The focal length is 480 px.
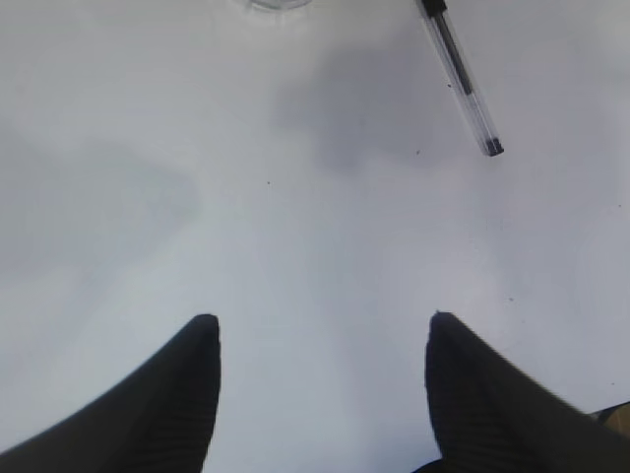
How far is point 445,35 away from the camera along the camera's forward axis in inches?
10.41

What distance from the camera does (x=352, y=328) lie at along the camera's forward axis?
10.61 inches

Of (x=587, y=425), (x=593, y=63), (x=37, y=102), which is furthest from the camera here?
(x=593, y=63)

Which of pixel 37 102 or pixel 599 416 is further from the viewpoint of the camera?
pixel 599 416

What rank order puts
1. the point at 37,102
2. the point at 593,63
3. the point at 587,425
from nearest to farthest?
the point at 587,425 → the point at 37,102 → the point at 593,63

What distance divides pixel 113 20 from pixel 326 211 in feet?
0.479

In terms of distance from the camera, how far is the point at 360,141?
10.43 inches

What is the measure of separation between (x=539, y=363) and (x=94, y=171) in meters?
0.268

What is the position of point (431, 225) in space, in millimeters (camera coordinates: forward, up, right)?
(271, -3, 65)

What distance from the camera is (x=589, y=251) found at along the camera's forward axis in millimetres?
282

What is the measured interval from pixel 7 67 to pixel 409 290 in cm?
23.9

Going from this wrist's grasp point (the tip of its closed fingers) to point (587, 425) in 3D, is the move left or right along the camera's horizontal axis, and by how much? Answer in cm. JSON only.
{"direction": "right", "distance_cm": 3.8}

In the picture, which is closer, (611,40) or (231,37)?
(231,37)

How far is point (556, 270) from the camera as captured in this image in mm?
280

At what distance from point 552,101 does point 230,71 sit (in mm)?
179

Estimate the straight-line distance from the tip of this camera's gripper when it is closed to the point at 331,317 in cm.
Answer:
14.9

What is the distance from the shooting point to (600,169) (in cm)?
28.0

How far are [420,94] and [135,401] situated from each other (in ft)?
0.751

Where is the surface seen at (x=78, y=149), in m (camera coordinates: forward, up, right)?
(0.250, 0.036, -0.121)

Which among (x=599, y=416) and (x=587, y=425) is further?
(x=599, y=416)

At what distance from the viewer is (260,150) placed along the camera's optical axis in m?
0.259

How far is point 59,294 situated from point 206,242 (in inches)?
3.10

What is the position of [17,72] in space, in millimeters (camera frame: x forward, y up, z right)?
(245, 74, -149)

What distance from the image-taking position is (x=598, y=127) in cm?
27.8

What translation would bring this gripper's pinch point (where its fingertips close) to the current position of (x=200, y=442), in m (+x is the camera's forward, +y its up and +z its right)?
(-0.018, -0.015, -0.026)

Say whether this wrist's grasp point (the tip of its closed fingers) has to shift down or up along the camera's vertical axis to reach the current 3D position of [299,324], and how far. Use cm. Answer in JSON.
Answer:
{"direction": "down", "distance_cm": 2.6}

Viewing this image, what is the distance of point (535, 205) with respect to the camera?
0.908ft
